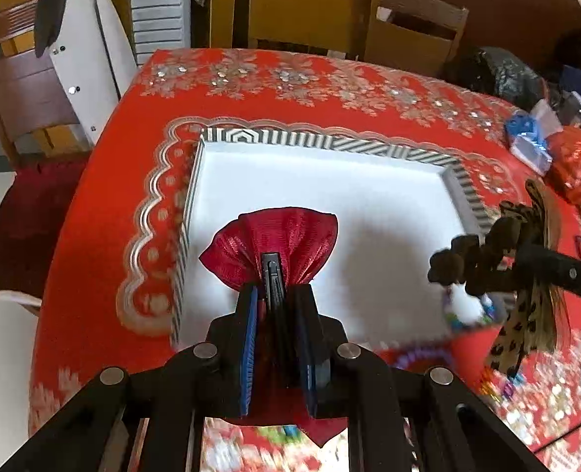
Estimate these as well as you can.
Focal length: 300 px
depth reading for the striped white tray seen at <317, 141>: 12.8 inches
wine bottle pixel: wine bottle not visible
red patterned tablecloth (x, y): <95, 215>
